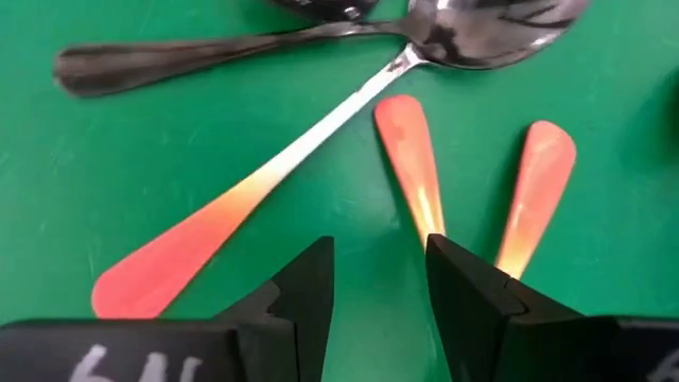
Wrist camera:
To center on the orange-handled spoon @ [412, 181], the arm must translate right.
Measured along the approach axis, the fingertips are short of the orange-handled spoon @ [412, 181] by 2 centimetres.
